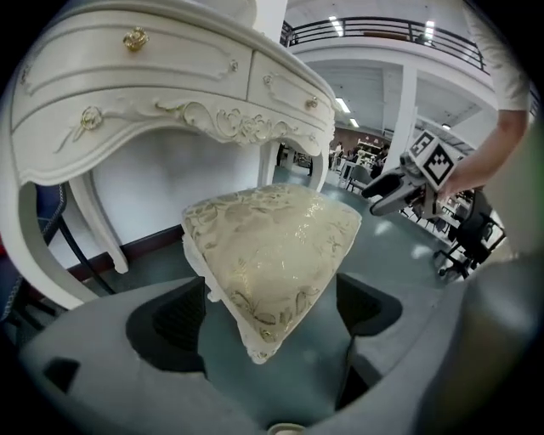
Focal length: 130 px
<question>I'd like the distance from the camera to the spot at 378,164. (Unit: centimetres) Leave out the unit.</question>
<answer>254</answer>
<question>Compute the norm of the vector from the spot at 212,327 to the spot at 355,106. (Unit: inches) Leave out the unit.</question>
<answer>241</answer>
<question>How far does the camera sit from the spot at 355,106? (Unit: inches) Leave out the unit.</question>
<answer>129</answer>
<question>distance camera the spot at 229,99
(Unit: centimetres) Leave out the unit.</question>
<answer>17</answer>
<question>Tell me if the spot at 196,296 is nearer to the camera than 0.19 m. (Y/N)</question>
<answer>Y</answer>
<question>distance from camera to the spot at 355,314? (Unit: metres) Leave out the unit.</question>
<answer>0.07</answer>
